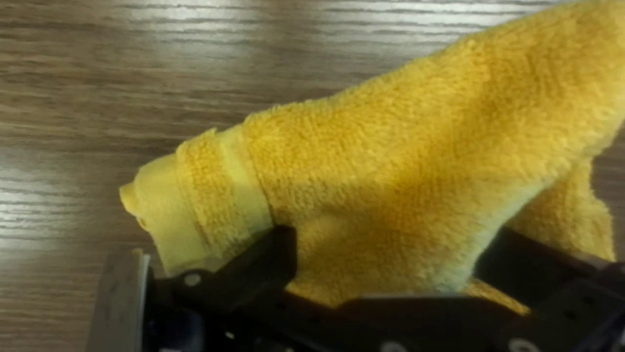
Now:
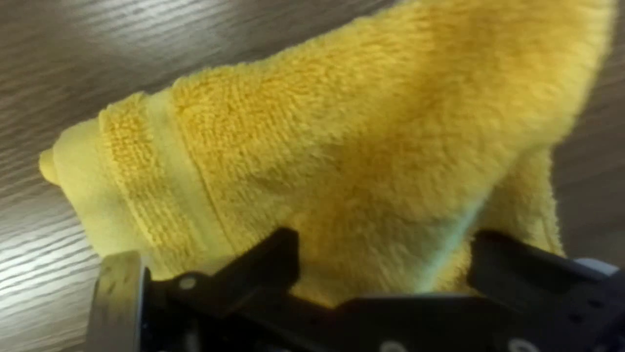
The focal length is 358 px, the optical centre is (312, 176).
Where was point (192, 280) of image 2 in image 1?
on the gripper
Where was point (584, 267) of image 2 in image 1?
on the gripper
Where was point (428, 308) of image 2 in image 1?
on the gripper
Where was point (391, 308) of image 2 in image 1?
on the gripper
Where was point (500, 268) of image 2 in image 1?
moved
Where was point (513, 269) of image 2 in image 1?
moved
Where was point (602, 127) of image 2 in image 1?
out of view
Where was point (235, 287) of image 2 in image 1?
on the gripper
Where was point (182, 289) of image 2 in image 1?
on the gripper
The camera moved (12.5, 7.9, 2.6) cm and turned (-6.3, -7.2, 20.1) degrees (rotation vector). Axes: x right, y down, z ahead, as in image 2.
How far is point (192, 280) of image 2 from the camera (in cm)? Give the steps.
Same point in image 1: it moves with the camera, so can't triangulate
Depth by eye ≈ 10.0 cm
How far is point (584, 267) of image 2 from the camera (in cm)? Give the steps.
Same point in image 1: it moves with the camera, so can't triangulate
Depth by eye ≈ 10.3 cm
